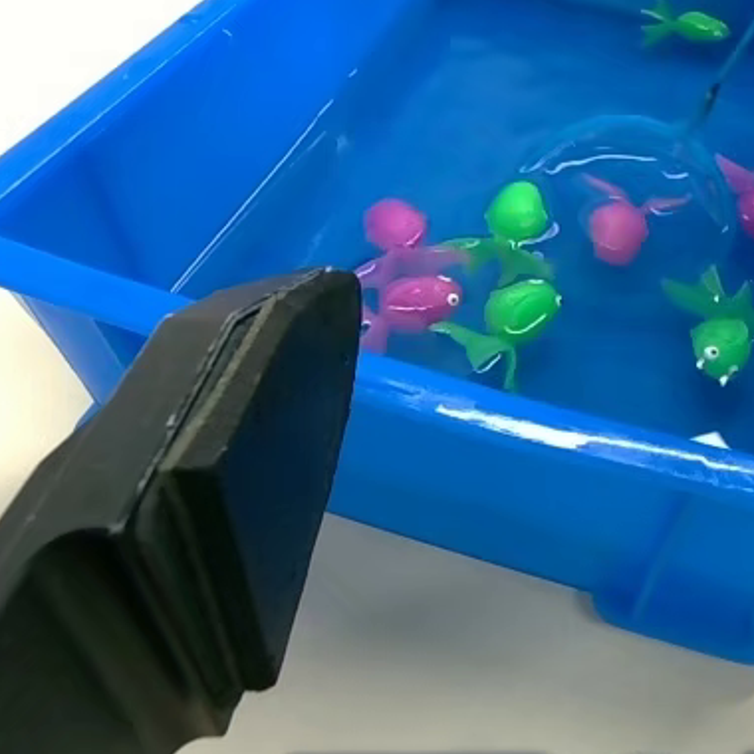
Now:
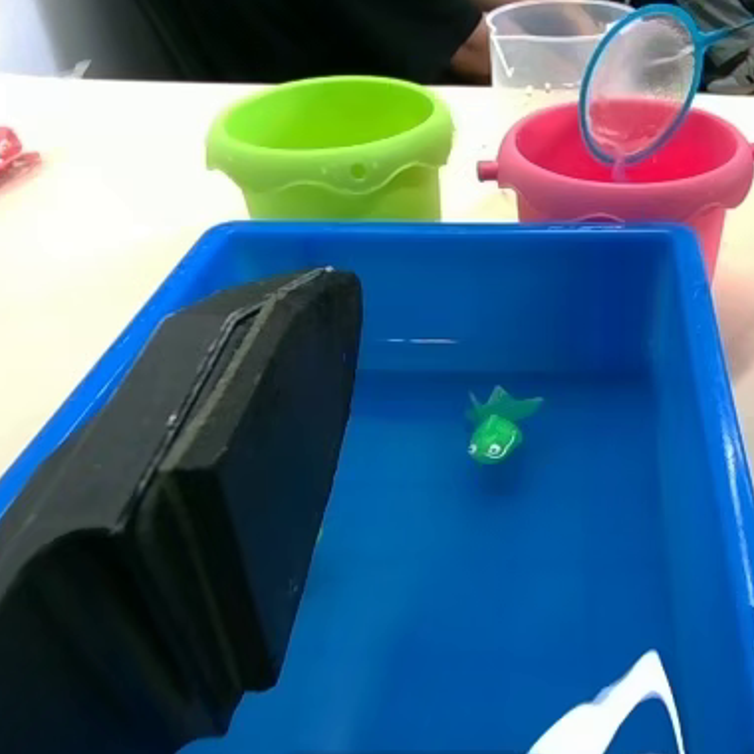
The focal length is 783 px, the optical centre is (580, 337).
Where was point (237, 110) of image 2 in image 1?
out of view
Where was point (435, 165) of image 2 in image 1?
out of view
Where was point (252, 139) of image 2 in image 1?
out of view
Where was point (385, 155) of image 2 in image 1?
out of view
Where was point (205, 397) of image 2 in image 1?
on the gripper
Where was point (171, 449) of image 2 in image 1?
on the gripper
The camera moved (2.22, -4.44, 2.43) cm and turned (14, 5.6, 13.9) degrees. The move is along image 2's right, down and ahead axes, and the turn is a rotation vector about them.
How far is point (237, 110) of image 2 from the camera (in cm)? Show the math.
Same point in image 1: out of view, so can't triangulate
Depth ≈ 37.8 cm
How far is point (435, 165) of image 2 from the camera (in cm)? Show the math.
Same point in image 1: out of view, so can't triangulate
Depth ≈ 36.3 cm
